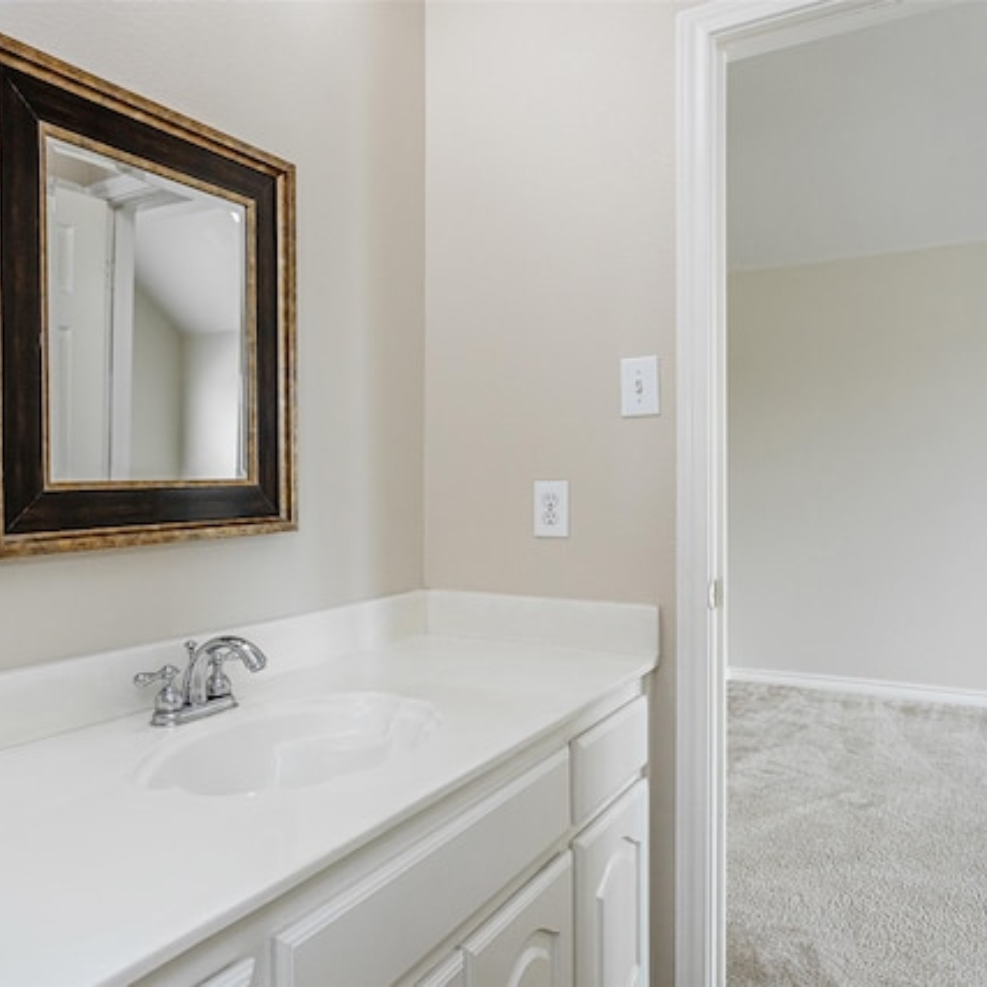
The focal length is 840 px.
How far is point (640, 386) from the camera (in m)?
1.674
